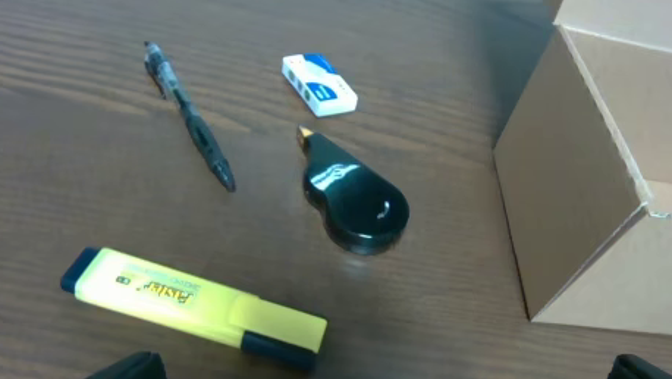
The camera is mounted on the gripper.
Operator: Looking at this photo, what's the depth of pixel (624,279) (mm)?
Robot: about 207 mm
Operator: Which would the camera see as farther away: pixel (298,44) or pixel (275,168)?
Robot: pixel (298,44)
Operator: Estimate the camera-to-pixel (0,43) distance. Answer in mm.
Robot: about 328 mm
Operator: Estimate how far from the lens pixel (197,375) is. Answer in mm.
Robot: about 206 mm
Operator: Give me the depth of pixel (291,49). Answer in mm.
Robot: about 376 mm
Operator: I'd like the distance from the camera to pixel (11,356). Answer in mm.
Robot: about 202 mm
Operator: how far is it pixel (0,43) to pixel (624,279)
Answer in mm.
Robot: about 390 mm
